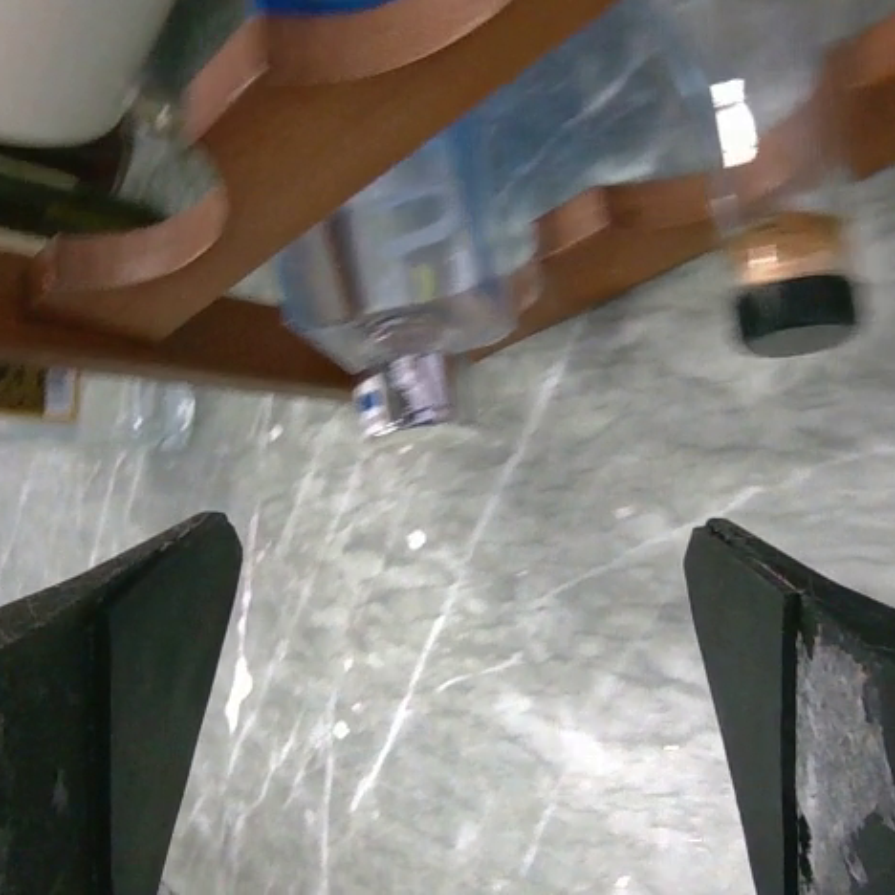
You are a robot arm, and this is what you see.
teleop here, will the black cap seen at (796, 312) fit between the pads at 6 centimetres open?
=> Yes.
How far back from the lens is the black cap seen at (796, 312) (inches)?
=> 7.0
